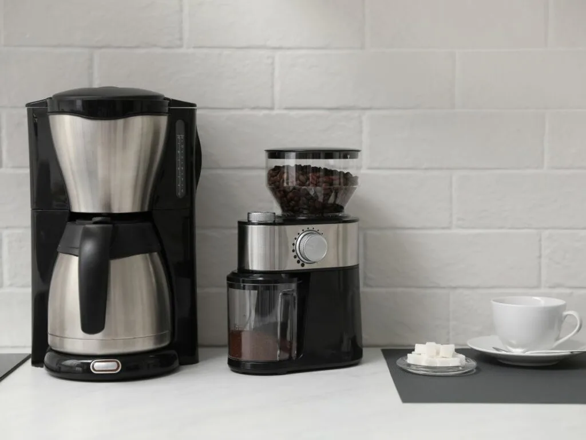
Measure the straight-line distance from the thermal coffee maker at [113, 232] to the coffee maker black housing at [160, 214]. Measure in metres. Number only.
0.11

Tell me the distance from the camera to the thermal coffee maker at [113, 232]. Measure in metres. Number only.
1.35

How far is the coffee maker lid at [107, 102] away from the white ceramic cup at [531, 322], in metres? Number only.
0.58

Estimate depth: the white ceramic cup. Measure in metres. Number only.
1.41

